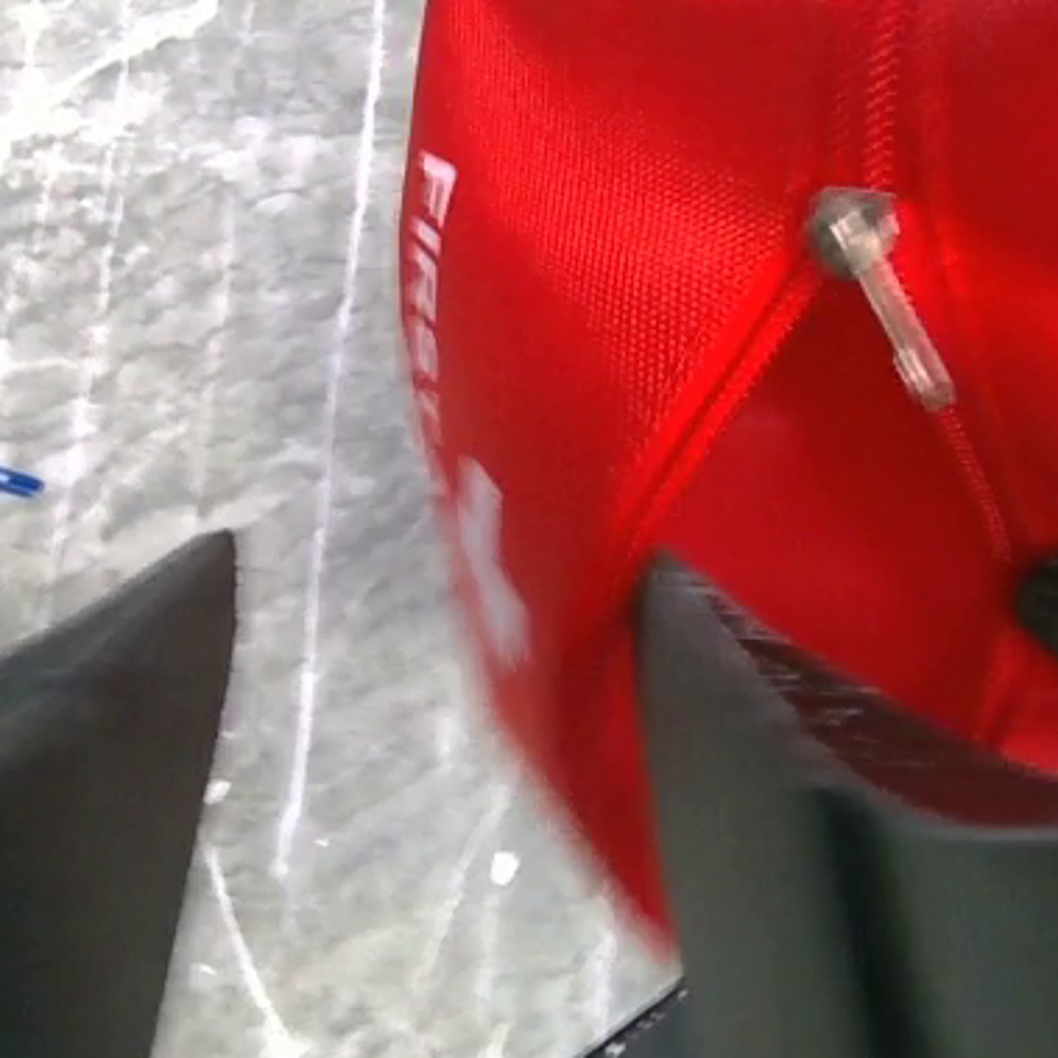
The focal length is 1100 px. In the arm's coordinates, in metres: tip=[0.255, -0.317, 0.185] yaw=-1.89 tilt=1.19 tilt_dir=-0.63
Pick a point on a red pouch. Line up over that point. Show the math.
Red pouch: at (643, 364)
Going straight down, the gripper lands at: (49, 603)
Offset right in the picture ≈ 0.009 m
Offset up in the picture ≈ 0.023 m
Picture right, in the arm's axes = (cos(yaw), sin(yaw)) = (cos(-1.89), sin(-1.89)) = (-0.314, -0.949)
Picture up, in the arm's axes = (-sin(yaw), cos(yaw)) = (0.949, -0.314)
Move = offset right · picture right + offset up · picture up = 0.009 · (-0.314, -0.949) + 0.023 · (0.949, -0.314) = (0.019, -0.016) m
Goal = tip + move = (0.255, -0.317) + (0.019, -0.016) = (0.274, -0.333) m
Length of the move = √(0.019² + (-0.016)²) = 0.025 m
Lined up to begin with (within 0.02 m)? 0.025 ≥ 0.02, so no
